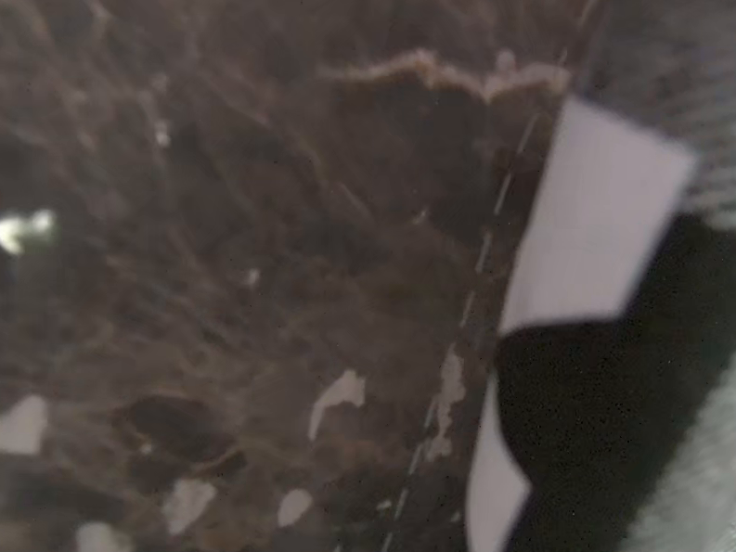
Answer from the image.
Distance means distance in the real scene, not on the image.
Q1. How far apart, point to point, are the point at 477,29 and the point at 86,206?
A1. 2.6 inches

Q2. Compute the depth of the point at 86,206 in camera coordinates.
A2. 3.3 inches

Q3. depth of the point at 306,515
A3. 4.2 inches

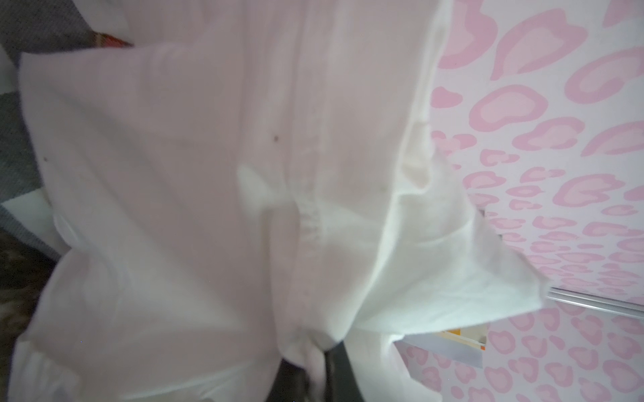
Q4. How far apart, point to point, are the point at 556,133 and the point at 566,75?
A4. 3.3 inches

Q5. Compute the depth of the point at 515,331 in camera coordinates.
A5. 30.0 inches

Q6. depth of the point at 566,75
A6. 8.7 inches

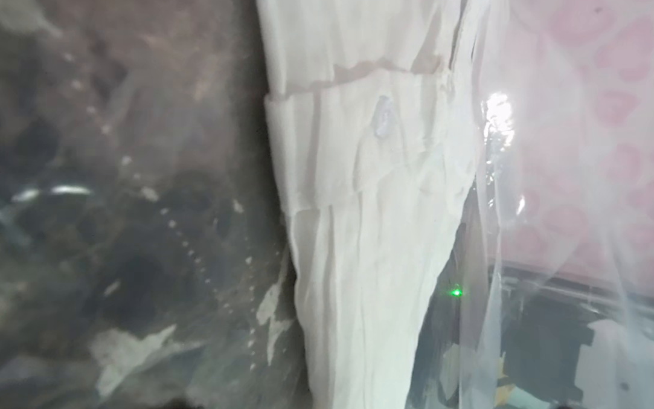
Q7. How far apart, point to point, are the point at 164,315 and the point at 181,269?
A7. 0.3 inches

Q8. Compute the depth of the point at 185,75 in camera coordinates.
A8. 3.0 inches

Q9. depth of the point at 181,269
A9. 3.3 inches

